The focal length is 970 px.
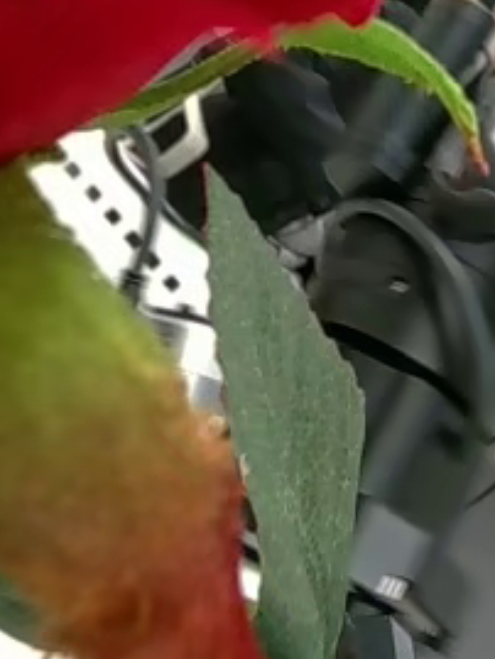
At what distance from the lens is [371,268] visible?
33.4cm

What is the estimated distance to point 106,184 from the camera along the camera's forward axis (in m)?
0.80

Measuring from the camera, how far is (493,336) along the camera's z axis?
323 mm

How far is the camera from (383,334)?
31.8 cm

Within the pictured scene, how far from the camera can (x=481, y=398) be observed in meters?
0.32

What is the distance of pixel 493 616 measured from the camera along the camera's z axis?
12.003 ft

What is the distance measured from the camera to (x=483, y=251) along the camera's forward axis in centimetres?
33.0
